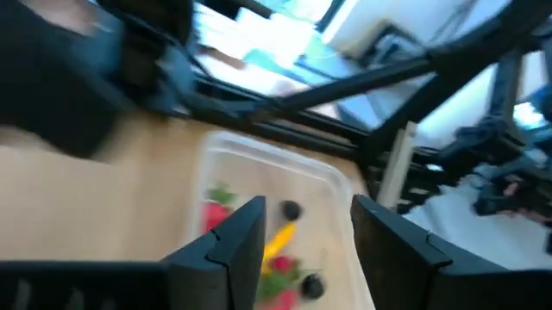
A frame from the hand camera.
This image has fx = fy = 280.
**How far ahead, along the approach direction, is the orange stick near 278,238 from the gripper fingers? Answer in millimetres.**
The approach depth from the fingertips to the orange stick near 278,238 is about 144 millimetres.

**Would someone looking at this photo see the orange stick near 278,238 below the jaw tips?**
Yes.

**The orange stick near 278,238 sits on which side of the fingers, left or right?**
Relative to the end effector, the orange stick near 278,238 falls on the left.

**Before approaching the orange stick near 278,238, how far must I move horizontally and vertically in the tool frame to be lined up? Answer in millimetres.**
In the gripper's own frame, pointing the fingers straight at the orange stick near 278,238 calls for a shift of 11 millimetres to the left and 120 millimetres down.

